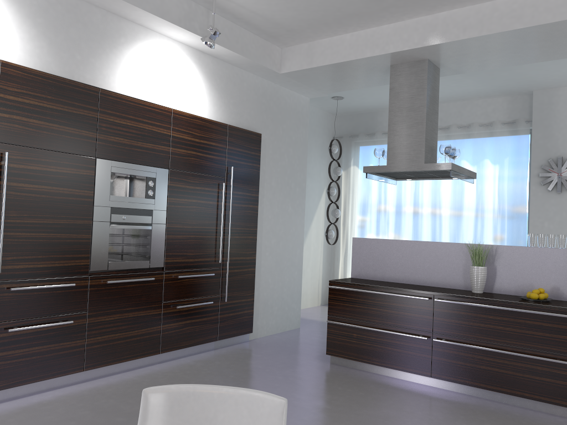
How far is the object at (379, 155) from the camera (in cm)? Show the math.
Endpoints: (379, 148), (379, 165)
Physical size ≈ 19.7 cm
Size in the image = 165 - 148 = 17 px
Focal length ≈ 490 px
Depth = focal length · physical size / size in the image = 490 · 19.7 / 17 = 567.8 cm
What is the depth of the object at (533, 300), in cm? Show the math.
Endpoints: (520, 298), (550, 301)
Physical size ≈ 25.5 cm
Size in the image = √((550 - 520)² + (301 - 298)²) = 30 px
Depth = focal length · physical size / size in the image = 490 · 25.5 / 30 = 416.5 cm
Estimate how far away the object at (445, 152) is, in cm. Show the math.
Endpoints: (445, 144), (444, 162)
Physical size ≈ 18.9 cm
Size in the image = √((445 - 444)² + (162 - 144)²) = 18 px
Depth = focal length · physical size / size in the image = 490 · 18.9 / 18 = 514.5 cm
